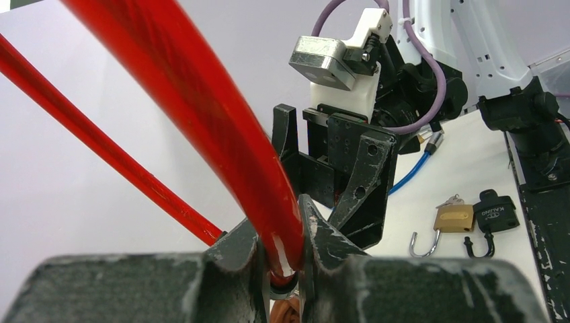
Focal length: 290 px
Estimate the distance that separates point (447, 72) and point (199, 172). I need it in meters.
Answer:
0.775 meters
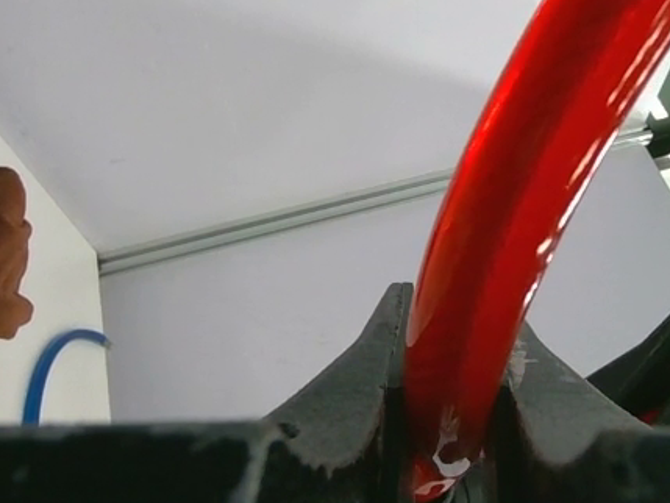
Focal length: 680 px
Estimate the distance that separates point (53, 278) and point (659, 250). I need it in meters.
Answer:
0.886 meters
